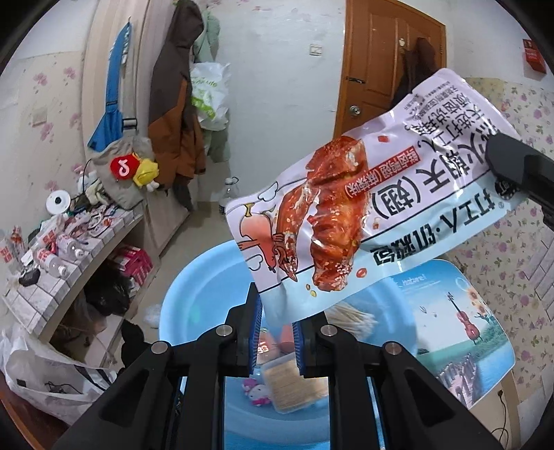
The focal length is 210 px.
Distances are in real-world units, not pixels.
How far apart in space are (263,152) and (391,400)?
5.174 ft

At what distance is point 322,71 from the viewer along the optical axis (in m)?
1.119

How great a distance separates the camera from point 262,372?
0.194 metres

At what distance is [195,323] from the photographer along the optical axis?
0.209 meters

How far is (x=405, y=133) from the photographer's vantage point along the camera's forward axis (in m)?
0.073

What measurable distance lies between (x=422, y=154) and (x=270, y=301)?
9.2 centimetres

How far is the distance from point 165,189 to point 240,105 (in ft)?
2.717

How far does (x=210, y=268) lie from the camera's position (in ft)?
0.822

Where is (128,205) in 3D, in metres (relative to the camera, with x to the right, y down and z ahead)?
(-0.640, -0.125, 0.757)

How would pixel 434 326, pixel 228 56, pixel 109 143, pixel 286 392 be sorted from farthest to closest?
pixel 228 56, pixel 109 143, pixel 434 326, pixel 286 392

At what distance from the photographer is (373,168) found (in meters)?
0.077

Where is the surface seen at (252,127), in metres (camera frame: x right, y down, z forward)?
(-0.167, -0.758, 1.372)

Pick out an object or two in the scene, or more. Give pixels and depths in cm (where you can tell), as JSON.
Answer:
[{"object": "white snack packet", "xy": [364, 215], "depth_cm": 7.7}, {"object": "blue picture mat", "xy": [461, 329]}, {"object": "tiled shelf", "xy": [74, 276]}, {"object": "light blue basin", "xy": [194, 298], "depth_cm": 22.1}, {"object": "clear box", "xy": [291, 384]}, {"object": "small pink toy", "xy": [258, 391], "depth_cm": 17.7}]

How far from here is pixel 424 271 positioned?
40.3 centimetres

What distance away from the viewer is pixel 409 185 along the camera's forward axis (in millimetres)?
69

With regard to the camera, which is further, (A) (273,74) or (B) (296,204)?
(A) (273,74)

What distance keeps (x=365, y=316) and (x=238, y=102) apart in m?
1.504

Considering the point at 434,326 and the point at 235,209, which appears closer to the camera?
the point at 235,209
